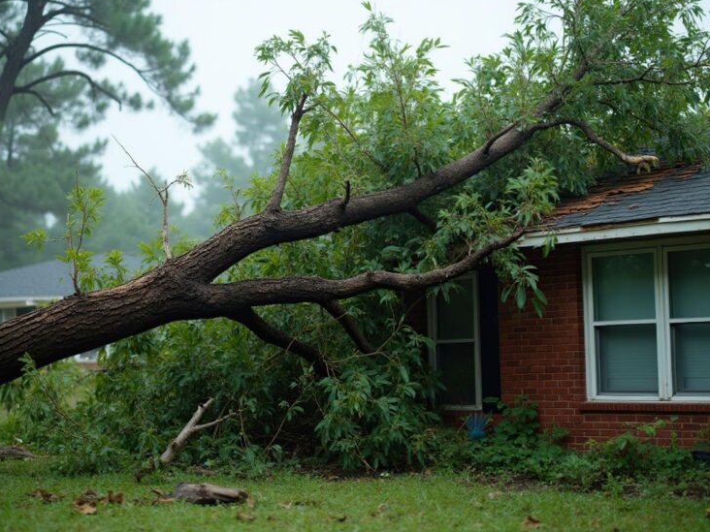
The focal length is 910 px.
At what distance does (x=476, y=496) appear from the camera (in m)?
8.37

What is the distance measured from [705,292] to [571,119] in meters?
2.81

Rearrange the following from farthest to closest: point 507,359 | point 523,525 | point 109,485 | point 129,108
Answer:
1. point 129,108
2. point 507,359
3. point 109,485
4. point 523,525

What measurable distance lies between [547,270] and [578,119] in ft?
6.80

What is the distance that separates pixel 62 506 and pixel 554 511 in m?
4.09

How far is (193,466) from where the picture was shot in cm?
1000

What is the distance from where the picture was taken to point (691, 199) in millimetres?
9689

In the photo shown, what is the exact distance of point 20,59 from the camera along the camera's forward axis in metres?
28.3

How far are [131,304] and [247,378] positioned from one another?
6.02 feet

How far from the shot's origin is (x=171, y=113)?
3094cm

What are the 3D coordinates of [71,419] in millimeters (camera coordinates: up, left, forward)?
(-1731, 3205, 10173)

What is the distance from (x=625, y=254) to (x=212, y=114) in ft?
76.4

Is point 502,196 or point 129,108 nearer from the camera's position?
point 502,196

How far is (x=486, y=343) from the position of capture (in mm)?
11343

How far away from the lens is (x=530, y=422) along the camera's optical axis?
1052 centimetres

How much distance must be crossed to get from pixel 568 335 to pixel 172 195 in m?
55.3

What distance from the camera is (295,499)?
8119 mm

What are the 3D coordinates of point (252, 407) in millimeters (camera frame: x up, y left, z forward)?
(-1585, 1146, 10141)

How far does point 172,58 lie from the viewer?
98.5 ft

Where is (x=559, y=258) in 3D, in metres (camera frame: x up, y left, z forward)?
(0.09, -2.35, 10.55)

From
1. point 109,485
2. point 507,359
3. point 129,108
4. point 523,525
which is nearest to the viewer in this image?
point 523,525

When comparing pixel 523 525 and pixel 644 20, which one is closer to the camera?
pixel 523 525

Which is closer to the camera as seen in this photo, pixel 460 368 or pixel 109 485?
pixel 109 485
